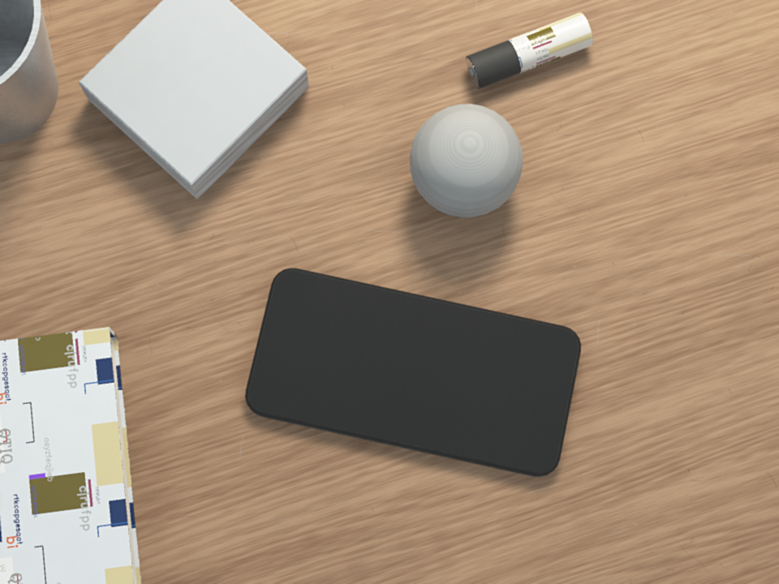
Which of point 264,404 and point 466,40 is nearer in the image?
point 264,404

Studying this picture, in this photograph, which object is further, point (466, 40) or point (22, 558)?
point (466, 40)

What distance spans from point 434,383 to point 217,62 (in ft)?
0.646

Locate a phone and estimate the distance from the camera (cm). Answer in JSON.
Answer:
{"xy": [414, 372], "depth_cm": 73.7}

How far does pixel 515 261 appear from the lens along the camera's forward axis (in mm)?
759

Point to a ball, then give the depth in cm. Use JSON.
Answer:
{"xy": [466, 161], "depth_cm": 71.2}

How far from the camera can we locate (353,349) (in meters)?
0.740

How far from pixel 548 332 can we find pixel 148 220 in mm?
214

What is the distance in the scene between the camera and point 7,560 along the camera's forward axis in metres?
0.700

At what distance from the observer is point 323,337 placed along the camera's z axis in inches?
29.16

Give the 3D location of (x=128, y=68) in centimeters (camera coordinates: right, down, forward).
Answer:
(-13.3, -11.4, 75.0)

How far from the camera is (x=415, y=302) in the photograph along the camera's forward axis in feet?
2.444

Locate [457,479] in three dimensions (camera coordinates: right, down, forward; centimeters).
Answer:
(3.4, 9.4, 73.5)

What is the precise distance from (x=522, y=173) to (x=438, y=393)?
0.413ft

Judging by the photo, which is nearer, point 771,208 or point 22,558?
point 22,558

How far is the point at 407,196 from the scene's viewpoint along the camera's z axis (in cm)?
76.5

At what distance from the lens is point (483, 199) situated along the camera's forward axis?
0.722 meters

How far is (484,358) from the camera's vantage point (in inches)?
29.11

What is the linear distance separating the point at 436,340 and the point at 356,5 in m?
0.188
